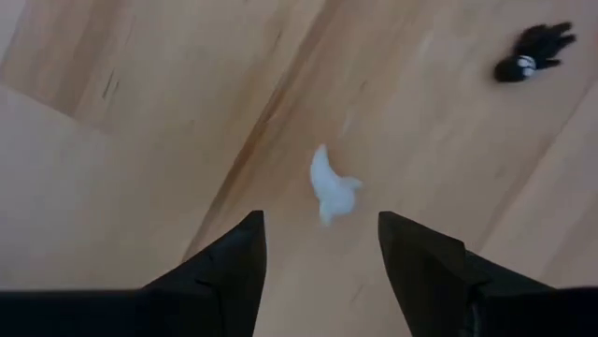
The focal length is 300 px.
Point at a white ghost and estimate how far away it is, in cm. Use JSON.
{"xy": [334, 187], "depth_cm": 14.3}
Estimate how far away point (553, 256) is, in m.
0.175
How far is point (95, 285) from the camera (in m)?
0.136
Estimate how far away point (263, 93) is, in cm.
12.9
